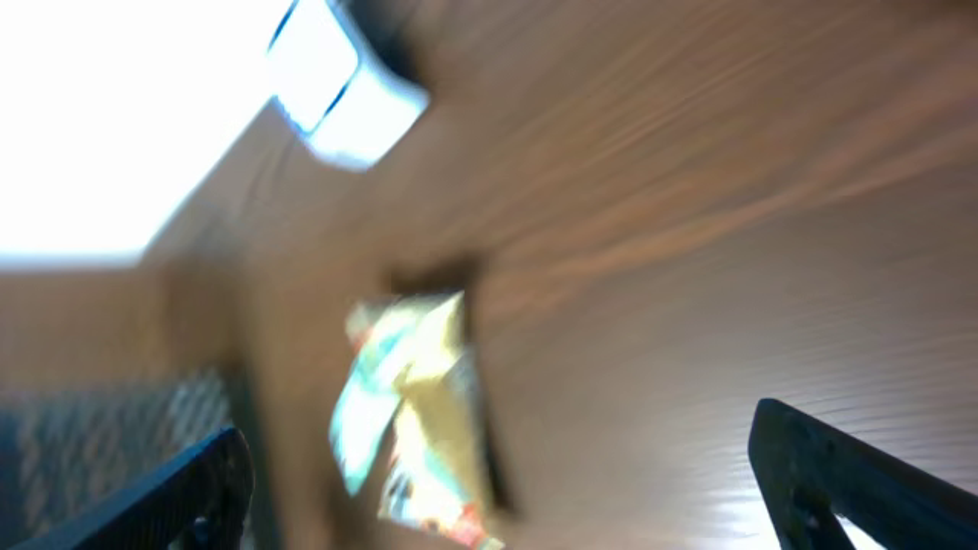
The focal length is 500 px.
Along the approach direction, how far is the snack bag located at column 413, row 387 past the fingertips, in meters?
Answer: Looks like 0.238 m.
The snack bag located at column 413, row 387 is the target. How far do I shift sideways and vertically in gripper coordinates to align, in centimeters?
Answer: You'd move 5.6 cm to the left and 16.7 cm down.
